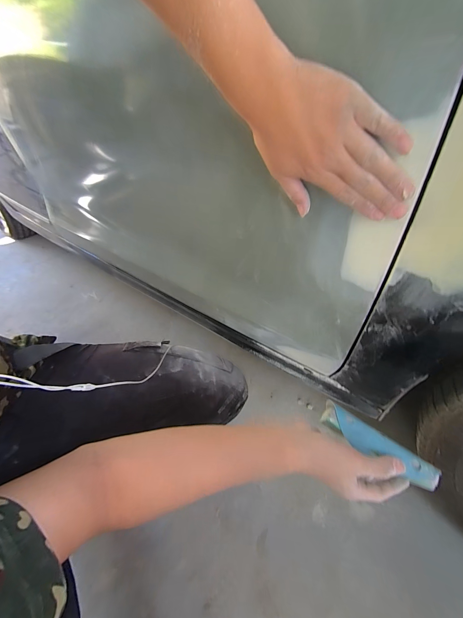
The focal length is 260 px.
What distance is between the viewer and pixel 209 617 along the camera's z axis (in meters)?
0.450

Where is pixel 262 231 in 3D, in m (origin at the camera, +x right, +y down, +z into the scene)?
(0.046, -0.116, 0.394)

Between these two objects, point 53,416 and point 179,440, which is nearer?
point 179,440

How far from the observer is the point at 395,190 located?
251 mm

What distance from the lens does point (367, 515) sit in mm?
542

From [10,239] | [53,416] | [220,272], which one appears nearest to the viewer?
[53,416]

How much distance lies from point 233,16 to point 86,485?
42.5 centimetres

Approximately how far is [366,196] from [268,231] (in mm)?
145

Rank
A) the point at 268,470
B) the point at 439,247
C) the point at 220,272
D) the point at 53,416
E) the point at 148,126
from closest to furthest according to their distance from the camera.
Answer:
the point at 439,247
the point at 268,470
the point at 53,416
the point at 220,272
the point at 148,126

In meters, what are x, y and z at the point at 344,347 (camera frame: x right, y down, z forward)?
(0.182, 0.063, 0.423)

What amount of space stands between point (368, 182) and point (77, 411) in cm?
49.6

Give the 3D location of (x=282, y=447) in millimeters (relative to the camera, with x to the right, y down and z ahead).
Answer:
(63, 169, 319)

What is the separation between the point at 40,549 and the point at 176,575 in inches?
17.50

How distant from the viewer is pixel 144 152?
106.1cm

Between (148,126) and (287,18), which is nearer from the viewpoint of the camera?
(287,18)

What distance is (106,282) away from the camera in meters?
1.236

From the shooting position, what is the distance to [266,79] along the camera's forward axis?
0.729 ft

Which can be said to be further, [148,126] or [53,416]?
[148,126]

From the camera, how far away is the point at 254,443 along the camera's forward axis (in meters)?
0.326

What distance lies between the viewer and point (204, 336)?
991 mm

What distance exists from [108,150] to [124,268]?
2.166ft

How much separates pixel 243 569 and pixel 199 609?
0.094 m

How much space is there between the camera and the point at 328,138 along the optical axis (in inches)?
9.60
